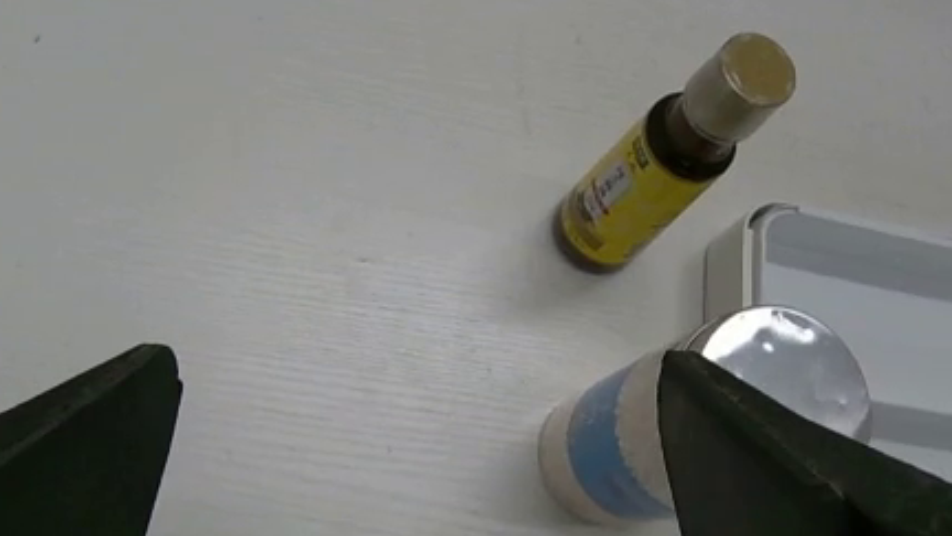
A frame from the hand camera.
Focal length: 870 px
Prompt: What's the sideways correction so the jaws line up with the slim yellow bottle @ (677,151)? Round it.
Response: right: 9 cm

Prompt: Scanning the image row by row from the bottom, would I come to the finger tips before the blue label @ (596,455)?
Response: no

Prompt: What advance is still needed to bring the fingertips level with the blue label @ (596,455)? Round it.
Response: 7 cm

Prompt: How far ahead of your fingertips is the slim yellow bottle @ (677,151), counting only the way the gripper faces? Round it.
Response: 15 cm

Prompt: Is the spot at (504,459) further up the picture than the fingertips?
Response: no

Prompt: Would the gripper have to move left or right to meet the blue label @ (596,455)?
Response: right

